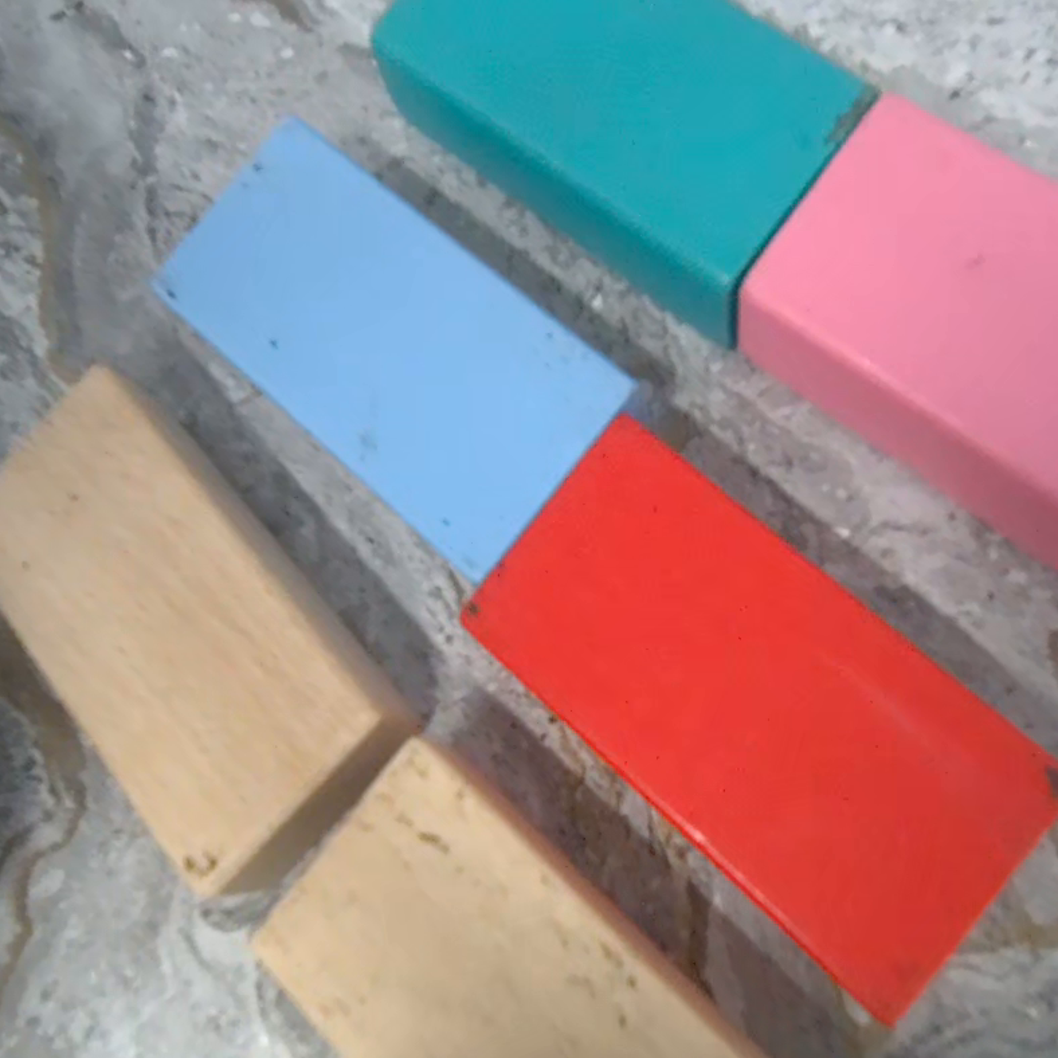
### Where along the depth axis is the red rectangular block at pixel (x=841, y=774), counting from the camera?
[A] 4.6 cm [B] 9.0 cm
B

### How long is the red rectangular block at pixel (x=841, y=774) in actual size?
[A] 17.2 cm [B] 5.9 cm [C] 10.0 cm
B

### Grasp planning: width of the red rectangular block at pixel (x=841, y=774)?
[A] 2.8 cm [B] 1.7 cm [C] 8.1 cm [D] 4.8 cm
A

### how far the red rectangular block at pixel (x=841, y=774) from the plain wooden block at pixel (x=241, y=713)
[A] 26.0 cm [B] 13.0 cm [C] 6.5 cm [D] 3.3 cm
C

